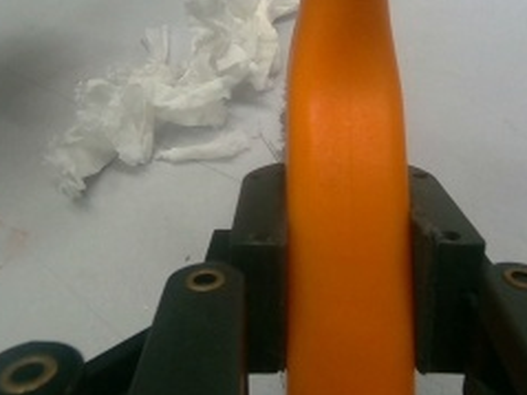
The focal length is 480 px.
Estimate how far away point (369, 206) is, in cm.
8.4
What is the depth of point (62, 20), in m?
0.438
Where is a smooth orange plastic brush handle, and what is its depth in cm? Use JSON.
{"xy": [349, 332], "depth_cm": 7.9}
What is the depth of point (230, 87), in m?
0.271
